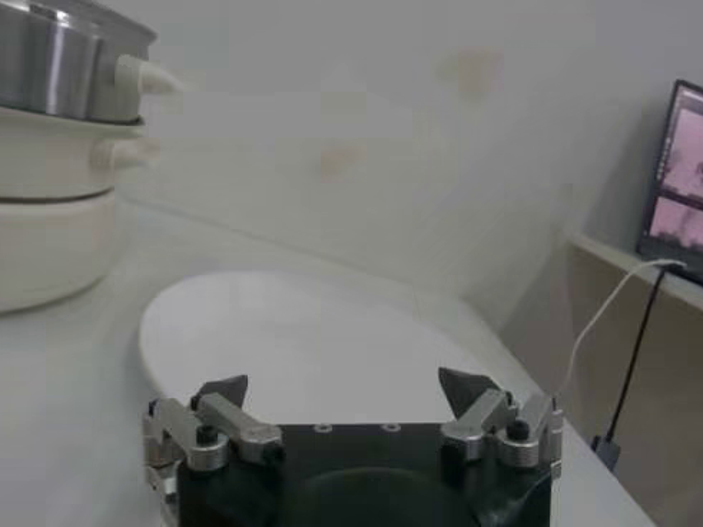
The camera is separated from the bare white plate at (294, 335) by 17.4 inches.
The distance between the lens and the surface at (99, 262) is 15.8 inches.
Depth comparison of the surface at (10, 332) and the surface at (242, 47): the farther is the surface at (242, 47).
The nearer to the camera, of the surface at (70, 262) and the surface at (307, 347), is the surface at (70, 262).
